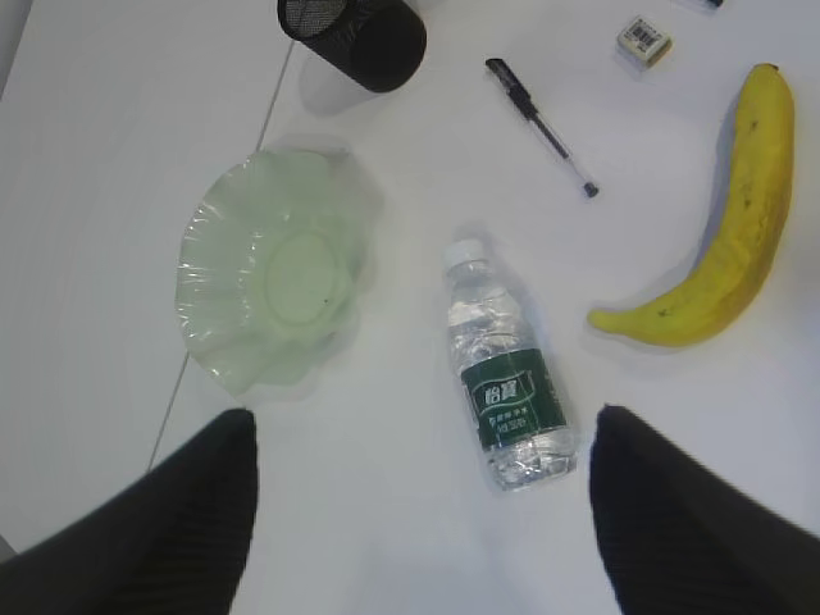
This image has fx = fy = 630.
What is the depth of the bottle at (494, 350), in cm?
43.8
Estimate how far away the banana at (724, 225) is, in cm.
37.2
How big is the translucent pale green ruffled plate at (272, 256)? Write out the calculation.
Actual span ≈ 20.9 cm
Edges: (250, 386), (289, 151)
Span in the image = √((289 − 250)² + (386 − 151)²) = 238 px
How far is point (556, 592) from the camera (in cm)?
43.8
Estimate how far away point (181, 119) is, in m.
0.732
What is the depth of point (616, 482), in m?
0.105
